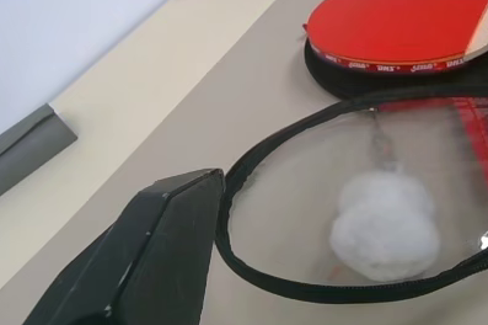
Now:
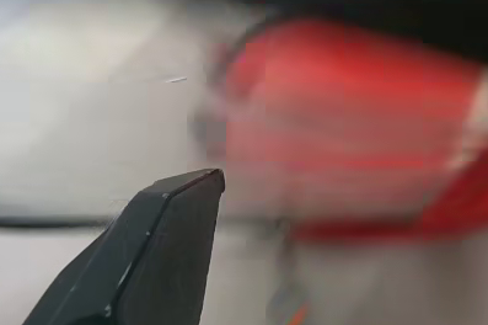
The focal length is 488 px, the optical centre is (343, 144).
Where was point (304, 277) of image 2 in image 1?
[392, 125]
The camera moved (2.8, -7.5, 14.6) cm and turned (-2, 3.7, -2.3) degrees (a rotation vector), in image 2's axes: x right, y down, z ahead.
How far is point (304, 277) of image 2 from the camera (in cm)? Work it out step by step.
Match in image 1: (392, 125)
Lens distortion: small
With the camera's turn undone = (392, 125) rotated by (2, -3.7, 2.3) degrees = (361, 109)
Parallax in y = 109 - 277 = -168 px
Pixels from centre = 109 - 144 = -35 px
Depth = (focal length * move down - pixels from centre * move ahead) / parallax = (488 * (-7.5) - (-35) * 14.6) / (-168) = (-3660 - (-511)) / (-168) = -3149 / (-168) = 18.7 cm
